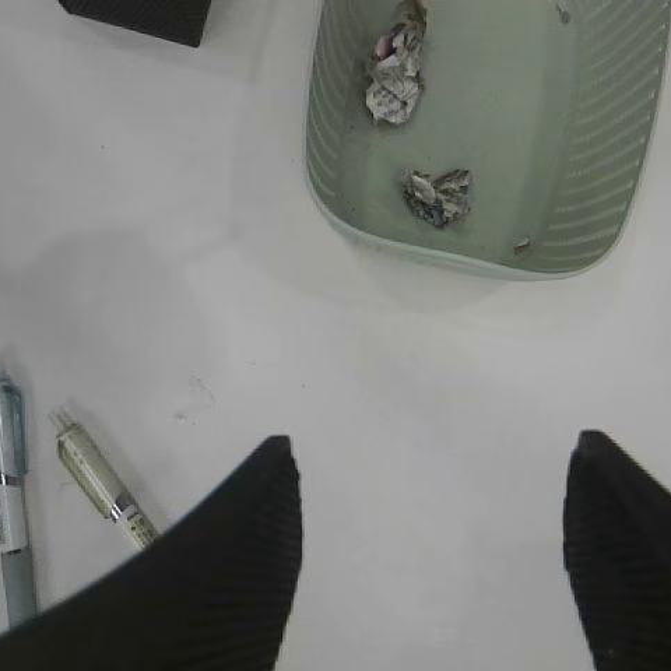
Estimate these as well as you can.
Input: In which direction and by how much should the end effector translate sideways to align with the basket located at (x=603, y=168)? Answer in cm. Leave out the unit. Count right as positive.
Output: 9.3
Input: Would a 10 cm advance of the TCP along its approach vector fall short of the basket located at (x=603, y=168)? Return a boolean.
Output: True
